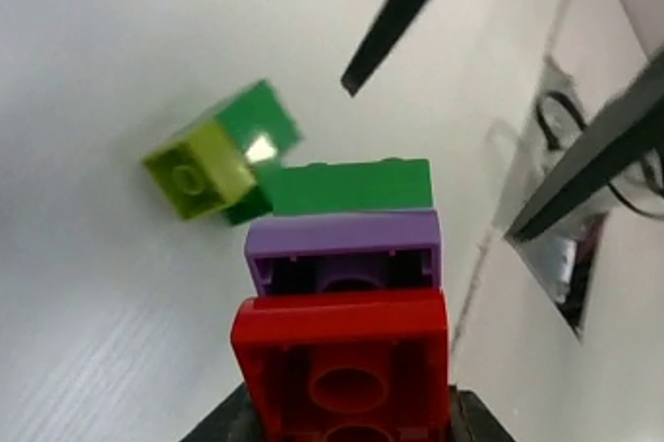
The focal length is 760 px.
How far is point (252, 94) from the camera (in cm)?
32.2
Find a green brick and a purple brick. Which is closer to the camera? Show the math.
Green brick: pixel (395, 183), depth ~ 15.4 cm
Purple brick: pixel (322, 252), depth ~ 12.5 cm
Comparison: 12.5 < 15.4
Answer: purple brick
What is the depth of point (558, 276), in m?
0.575
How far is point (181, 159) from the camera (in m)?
0.305
